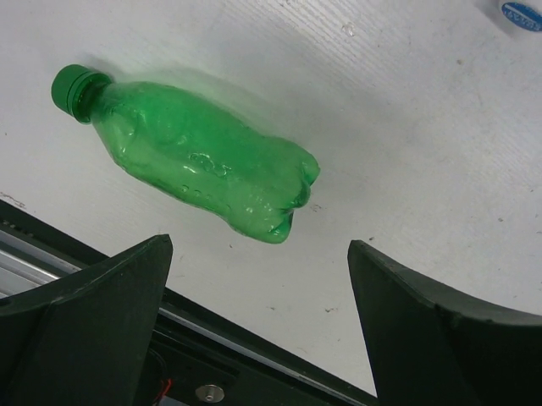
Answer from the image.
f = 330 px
[request] please estimate depth for the green bottle at pixel (202, 161)
Report lengths in m. Leave out the unit.
[reply] 0.170
[request] Which has the larger distance to the camera, the spot at pixel (502, 154) or the black rail at pixel (212, 355)?
[reply] black rail at pixel (212, 355)
[request] camera to the spot at pixel (229, 25) distance pls
Report lengths in m. Leave out the unit.
[reply] 0.196
[request] quick q: the spot at pixel (454, 258) under 0.56m from the cam? Yes or no?
[reply] yes
[request] How far is the spot at pixel (189, 304) from where the picture was taken (m)? Leave out the unit.
[reply] 0.301
